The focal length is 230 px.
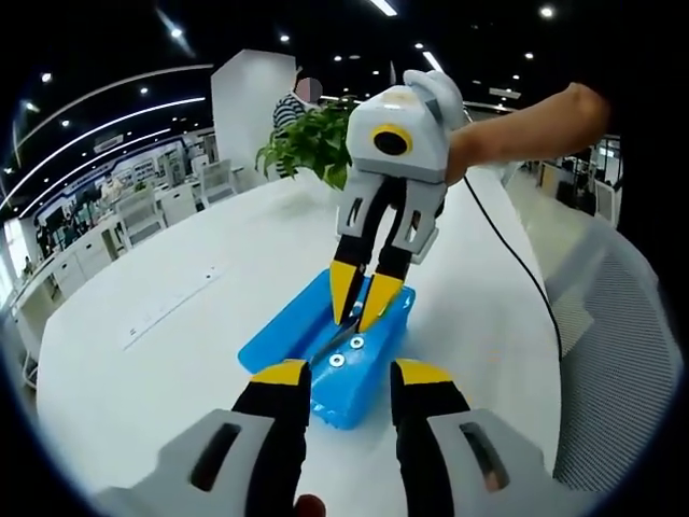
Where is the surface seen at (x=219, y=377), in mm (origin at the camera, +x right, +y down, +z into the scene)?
(-152, 138, 209)

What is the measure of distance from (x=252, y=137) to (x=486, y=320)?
339.7 centimetres

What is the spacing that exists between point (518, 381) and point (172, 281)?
61.3 cm

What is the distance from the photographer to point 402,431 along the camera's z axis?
6.2cm

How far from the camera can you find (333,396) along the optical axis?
19.2cm

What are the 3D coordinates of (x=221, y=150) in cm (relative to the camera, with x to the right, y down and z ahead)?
(-202.7, -173.2, 289.2)

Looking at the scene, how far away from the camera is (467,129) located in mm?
191

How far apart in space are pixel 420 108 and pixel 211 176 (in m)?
2.822

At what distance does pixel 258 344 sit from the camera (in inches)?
7.93

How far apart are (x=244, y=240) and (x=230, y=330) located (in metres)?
0.300

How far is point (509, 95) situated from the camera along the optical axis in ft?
10.808

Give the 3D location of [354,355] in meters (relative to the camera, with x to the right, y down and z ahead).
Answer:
(0.006, 0.106, 0.234)

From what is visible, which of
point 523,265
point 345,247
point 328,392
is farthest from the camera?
point 523,265

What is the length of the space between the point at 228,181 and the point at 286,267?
2619 mm

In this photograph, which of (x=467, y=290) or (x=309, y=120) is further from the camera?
(x=309, y=120)

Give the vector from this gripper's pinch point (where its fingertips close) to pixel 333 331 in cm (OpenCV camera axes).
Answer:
(-2.3, 2.9, 15.3)

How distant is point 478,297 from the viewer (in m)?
0.295

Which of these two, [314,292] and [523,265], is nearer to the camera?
[314,292]

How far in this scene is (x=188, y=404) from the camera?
16.9 cm

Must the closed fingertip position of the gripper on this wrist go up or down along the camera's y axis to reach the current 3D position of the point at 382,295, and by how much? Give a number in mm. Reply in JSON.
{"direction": "up", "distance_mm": 33}

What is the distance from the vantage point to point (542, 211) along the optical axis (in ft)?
8.938

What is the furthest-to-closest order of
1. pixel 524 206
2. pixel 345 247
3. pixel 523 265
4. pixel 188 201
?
1. pixel 524 206
2. pixel 188 201
3. pixel 523 265
4. pixel 345 247

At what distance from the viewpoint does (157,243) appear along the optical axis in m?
0.588

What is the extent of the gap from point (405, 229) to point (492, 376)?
0.618ft

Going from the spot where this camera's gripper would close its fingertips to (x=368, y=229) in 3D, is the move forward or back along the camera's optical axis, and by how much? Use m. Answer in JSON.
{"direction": "forward", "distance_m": 0.064}

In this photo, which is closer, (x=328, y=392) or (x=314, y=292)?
(x=328, y=392)

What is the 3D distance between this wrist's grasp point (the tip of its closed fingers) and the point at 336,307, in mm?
56
